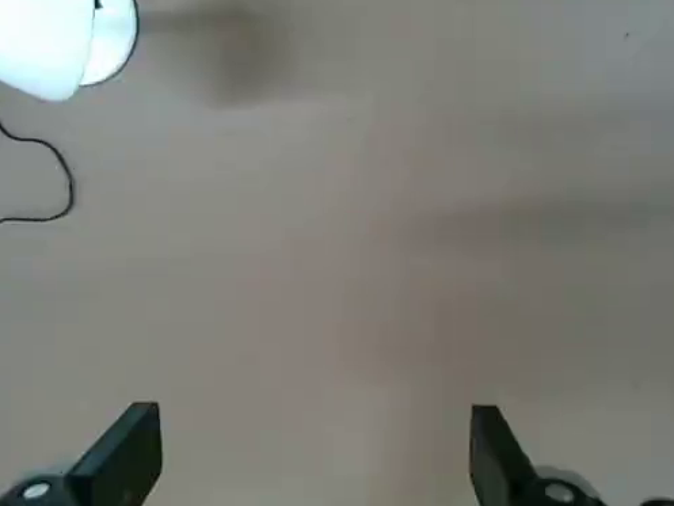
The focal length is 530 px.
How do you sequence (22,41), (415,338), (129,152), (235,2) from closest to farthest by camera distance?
(22,41) < (235,2) < (129,152) < (415,338)

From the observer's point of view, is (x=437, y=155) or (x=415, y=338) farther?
(x=415, y=338)

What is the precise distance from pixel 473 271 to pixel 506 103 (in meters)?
0.190

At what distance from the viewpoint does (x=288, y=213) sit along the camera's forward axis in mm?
601

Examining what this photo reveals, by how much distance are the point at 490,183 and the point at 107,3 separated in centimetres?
44.5

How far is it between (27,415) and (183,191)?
379 millimetres

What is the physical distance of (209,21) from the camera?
550 millimetres

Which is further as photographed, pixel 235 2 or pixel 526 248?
pixel 526 248

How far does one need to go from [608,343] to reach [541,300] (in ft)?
0.326

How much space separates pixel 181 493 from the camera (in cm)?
71.7

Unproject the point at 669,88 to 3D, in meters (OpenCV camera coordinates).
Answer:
(0.348, -0.172, 0.537)

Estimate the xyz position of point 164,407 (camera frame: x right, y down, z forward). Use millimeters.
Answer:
(-221, 198, 681)

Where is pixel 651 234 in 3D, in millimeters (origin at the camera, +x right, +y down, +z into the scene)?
(353, -21, 580)

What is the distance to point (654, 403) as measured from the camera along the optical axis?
636 millimetres

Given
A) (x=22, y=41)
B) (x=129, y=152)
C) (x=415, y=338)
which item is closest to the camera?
(x=22, y=41)

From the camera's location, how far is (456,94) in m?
0.554

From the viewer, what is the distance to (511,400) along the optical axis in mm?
648

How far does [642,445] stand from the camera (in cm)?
65.3

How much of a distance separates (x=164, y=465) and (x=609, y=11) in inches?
29.74

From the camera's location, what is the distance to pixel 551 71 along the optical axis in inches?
21.29

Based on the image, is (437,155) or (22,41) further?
(437,155)

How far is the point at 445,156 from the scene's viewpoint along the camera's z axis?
573 millimetres

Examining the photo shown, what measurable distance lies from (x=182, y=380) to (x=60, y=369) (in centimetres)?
15.8
